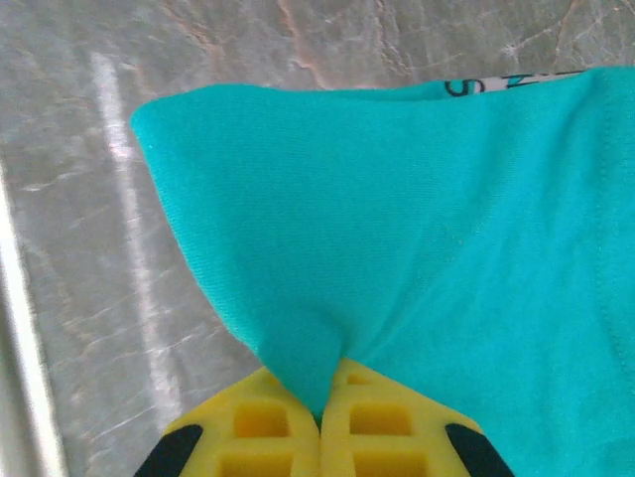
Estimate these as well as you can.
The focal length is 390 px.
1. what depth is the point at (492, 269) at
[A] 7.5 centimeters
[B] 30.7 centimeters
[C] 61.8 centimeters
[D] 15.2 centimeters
[D]
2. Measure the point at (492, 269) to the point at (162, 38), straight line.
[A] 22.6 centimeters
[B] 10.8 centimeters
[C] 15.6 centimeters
[C]
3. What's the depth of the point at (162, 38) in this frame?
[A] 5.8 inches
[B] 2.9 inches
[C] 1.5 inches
[A]
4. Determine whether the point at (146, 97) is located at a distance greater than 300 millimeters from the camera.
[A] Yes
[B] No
[B]
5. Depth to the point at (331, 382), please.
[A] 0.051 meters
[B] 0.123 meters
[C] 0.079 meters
[C]
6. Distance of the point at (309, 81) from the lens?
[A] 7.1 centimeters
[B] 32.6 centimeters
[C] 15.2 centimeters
[C]
